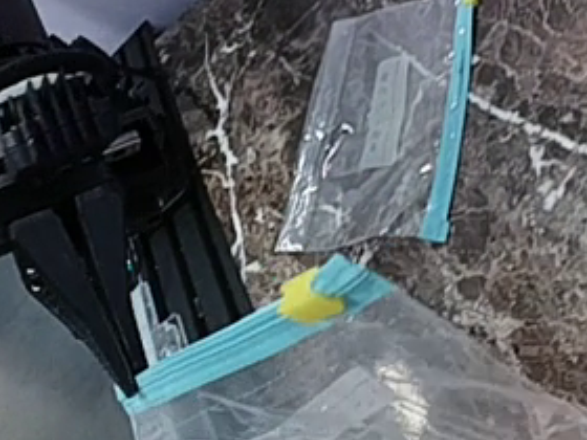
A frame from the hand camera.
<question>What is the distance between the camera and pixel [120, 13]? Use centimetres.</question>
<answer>It's 77.6 centimetres away.</answer>
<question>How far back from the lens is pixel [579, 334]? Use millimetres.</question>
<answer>Pixel [579, 334] sits about 331 millimetres away.</answer>
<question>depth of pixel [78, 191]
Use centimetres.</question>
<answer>Approximately 27.0 centimetres.</answer>
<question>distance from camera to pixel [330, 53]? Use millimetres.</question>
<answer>543 millimetres.</answer>
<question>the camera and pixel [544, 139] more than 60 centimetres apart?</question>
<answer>No</answer>
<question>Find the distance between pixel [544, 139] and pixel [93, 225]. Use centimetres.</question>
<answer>It comes to 25.6 centimetres.</answer>
